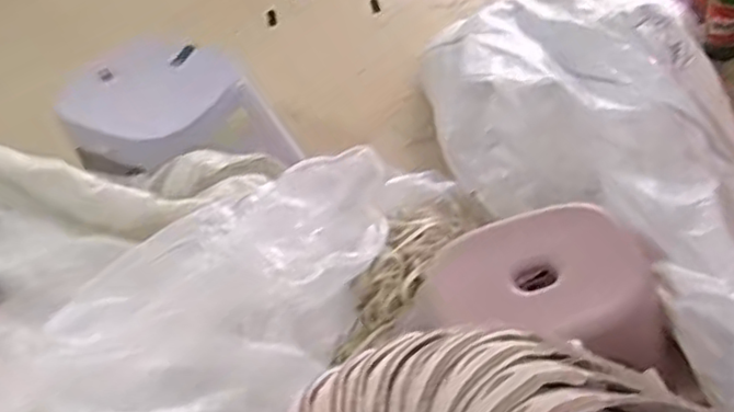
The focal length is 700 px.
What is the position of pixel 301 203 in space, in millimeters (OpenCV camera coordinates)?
(-74, -3, 929)

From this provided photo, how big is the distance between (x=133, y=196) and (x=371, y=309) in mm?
368

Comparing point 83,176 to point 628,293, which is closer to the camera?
point 628,293

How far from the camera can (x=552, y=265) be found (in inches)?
33.71

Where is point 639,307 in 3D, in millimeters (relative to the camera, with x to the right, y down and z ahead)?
(345, 129, 832)

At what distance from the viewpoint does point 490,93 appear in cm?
106.6

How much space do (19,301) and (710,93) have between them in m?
1.023

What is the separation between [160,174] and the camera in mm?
1094

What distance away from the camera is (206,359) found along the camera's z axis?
2.685ft

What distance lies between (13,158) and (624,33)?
0.953m

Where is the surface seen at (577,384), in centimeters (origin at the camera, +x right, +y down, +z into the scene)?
(16.3, 13.8, 51.7)

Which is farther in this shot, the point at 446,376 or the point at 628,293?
the point at 628,293

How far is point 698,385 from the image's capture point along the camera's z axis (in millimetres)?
800

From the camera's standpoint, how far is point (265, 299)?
87.9cm

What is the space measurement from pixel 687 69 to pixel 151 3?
156.3cm

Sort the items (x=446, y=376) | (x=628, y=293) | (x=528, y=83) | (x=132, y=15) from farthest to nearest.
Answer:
(x=132, y=15), (x=528, y=83), (x=628, y=293), (x=446, y=376)

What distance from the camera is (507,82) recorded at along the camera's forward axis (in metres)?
1.045

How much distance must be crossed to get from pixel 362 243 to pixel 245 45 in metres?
0.860

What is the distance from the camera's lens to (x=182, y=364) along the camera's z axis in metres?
0.813

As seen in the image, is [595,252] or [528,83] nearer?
[595,252]

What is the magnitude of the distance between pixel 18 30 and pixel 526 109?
1.615 metres

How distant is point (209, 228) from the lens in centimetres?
91.6

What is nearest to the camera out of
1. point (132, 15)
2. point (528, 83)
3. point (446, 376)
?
point (446, 376)
